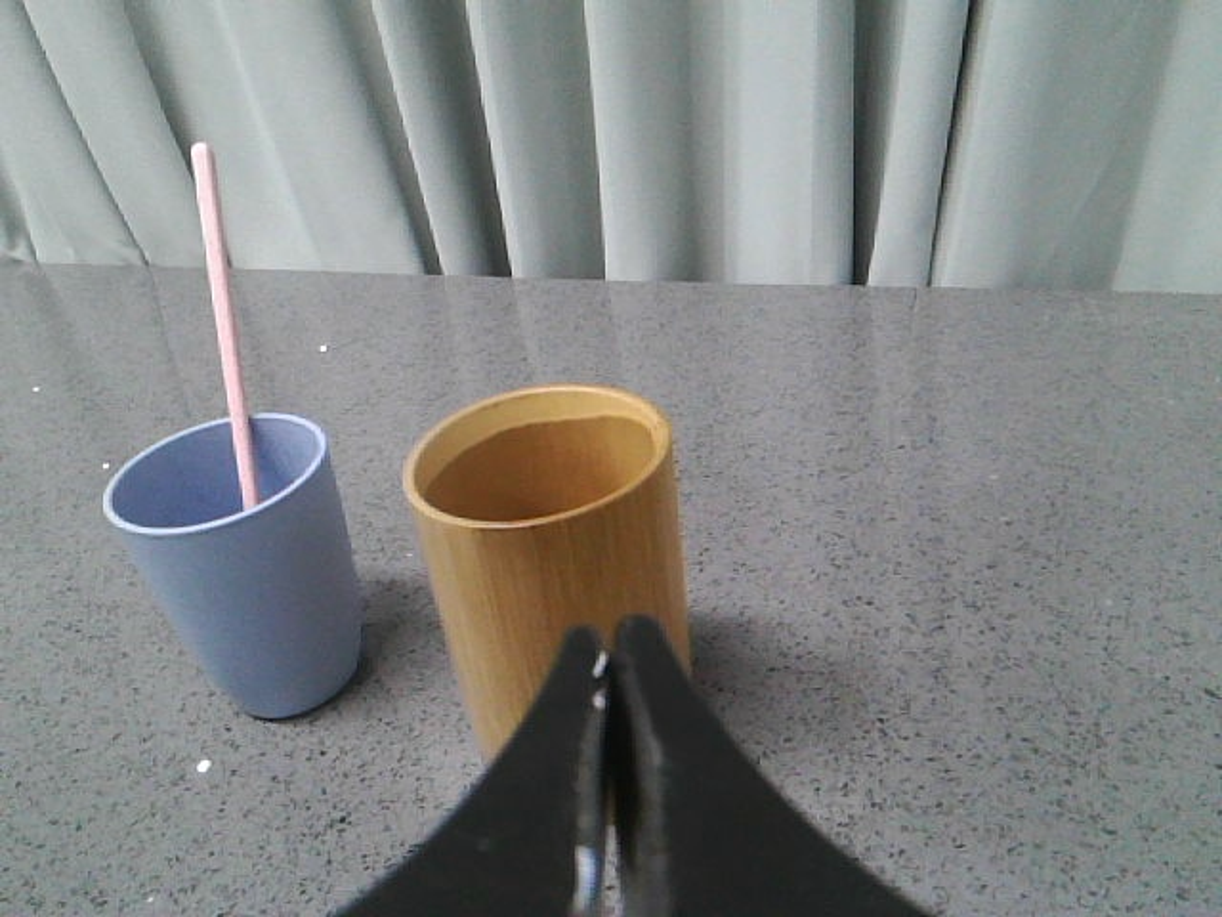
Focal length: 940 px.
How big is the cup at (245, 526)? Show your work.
True size ≈ 11.7 cm
Edges: (188, 430), (341, 684)
Size in the image = √((341 - 188)² + (684 - 430)²) = 297 px
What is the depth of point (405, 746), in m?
0.358
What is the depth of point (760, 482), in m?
0.480
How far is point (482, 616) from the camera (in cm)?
27.4
